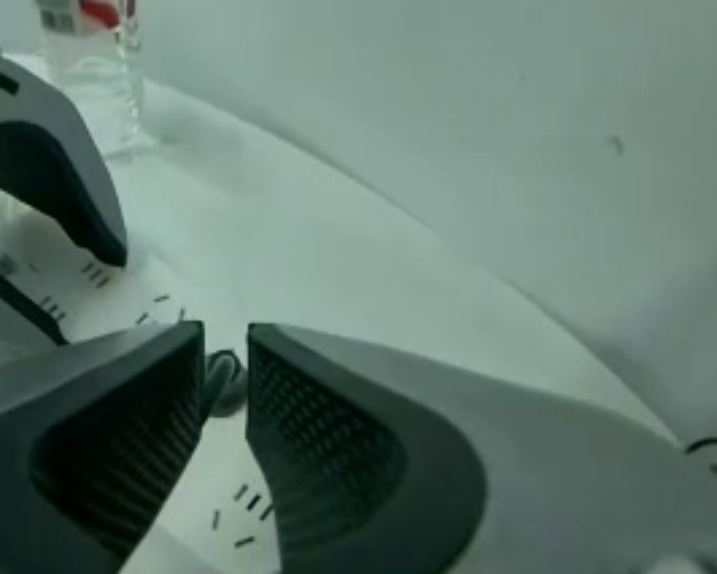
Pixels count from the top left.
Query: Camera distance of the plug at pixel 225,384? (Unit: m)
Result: 0.184
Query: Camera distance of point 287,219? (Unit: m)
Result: 0.277
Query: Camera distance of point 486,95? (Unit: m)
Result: 0.220
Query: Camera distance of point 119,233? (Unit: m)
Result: 0.173
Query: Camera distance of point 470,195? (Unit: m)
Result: 0.271
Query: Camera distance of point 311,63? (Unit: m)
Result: 0.260
